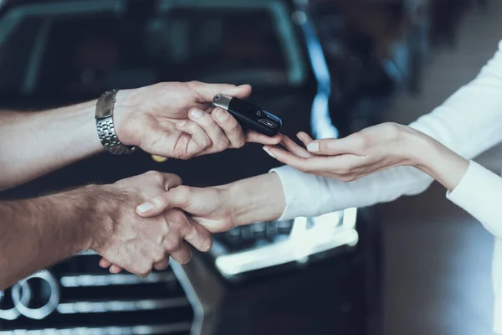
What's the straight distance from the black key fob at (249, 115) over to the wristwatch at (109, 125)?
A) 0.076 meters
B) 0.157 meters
B)

